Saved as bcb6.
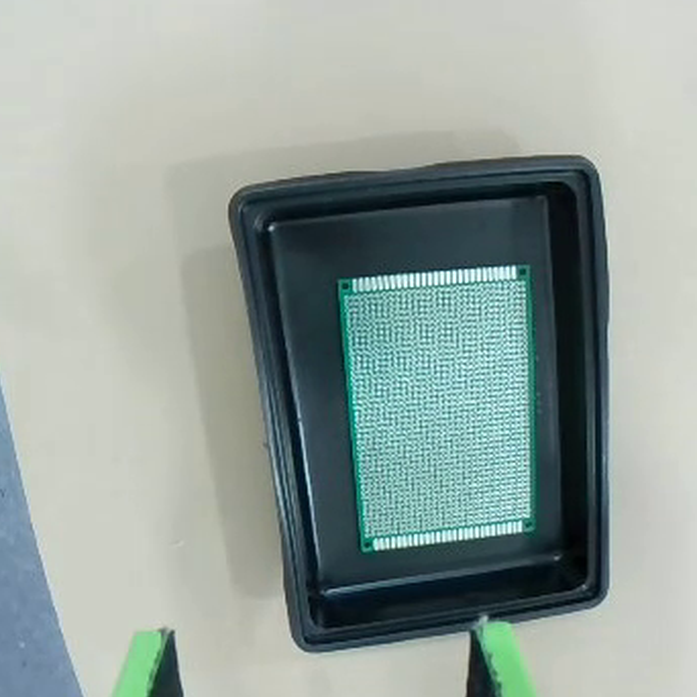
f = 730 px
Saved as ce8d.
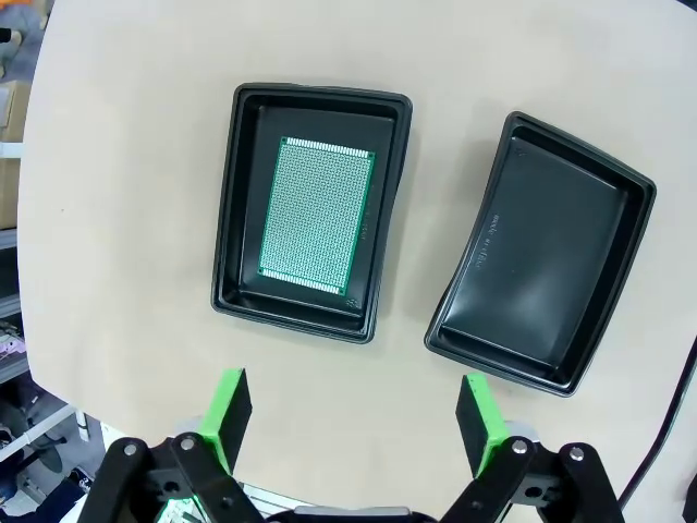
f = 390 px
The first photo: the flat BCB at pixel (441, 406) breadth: 8.0 cm.
